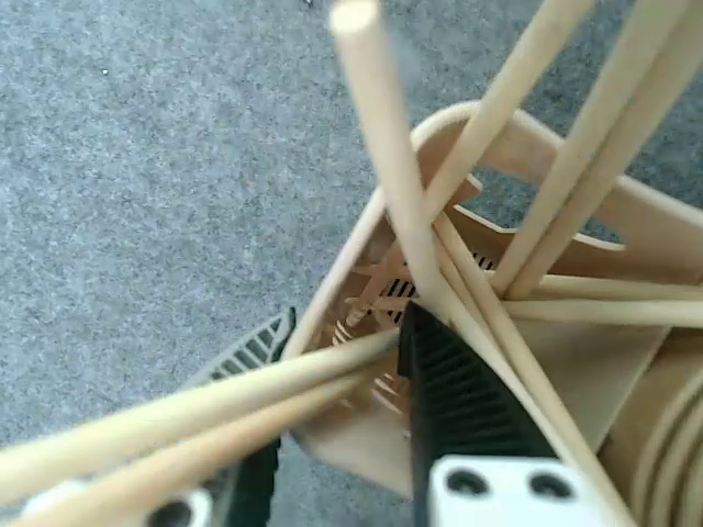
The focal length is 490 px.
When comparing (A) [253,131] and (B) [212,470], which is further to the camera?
(A) [253,131]

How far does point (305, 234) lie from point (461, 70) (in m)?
0.110

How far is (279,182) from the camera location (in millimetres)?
242

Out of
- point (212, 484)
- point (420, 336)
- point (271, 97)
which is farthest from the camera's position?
point (271, 97)

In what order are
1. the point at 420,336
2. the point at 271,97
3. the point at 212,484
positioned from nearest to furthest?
1. the point at 212,484
2. the point at 420,336
3. the point at 271,97

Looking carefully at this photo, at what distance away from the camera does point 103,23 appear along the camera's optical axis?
9.56 inches

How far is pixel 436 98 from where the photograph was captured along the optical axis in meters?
0.244

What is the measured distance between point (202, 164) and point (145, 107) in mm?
39

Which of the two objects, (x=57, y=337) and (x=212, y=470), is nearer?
(x=212, y=470)

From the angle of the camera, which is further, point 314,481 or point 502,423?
point 314,481

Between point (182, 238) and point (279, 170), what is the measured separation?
0.058m

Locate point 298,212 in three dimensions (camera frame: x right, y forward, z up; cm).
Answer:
(-2.5, 24.3, 2.6)

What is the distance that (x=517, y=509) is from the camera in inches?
2.76

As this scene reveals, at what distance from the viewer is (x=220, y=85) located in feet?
0.790

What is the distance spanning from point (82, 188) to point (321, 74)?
0.426ft

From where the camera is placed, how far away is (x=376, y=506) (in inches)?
9.90

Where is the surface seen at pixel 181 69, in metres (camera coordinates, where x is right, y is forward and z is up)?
(-0.082, 0.242, 0.096)

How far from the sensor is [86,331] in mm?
251

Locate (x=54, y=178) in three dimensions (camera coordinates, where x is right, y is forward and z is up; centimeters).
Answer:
(-14.6, 24.6, 4.4)

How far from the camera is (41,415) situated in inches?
10.09

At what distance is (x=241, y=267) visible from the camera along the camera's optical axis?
24.5 cm

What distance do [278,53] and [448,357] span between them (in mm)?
190

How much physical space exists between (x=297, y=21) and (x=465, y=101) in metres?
0.091
